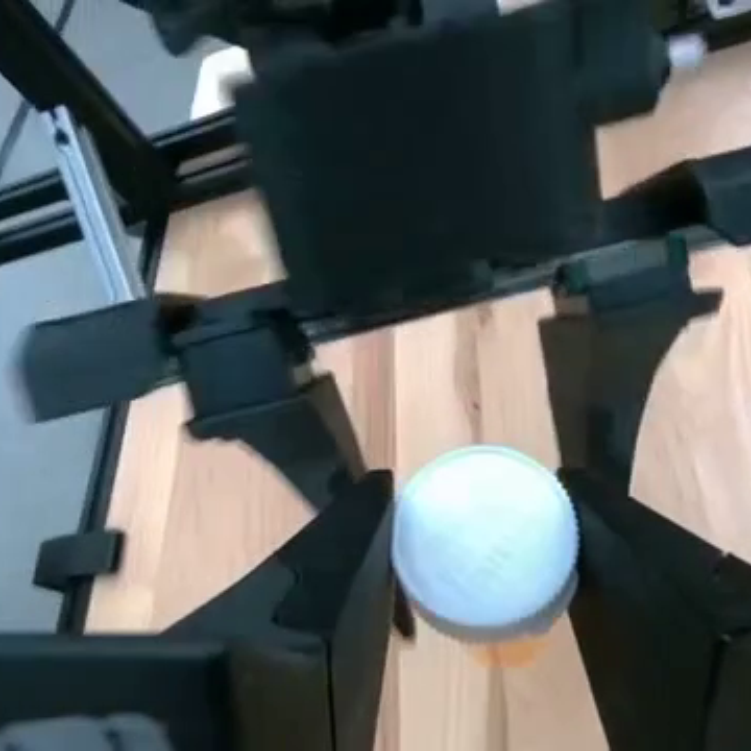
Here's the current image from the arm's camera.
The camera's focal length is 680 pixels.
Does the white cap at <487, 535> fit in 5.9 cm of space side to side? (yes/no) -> Yes.
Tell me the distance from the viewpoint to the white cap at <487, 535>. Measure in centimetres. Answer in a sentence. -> The distance between the lens and the white cap at <487, 535> is 9.3 cm.
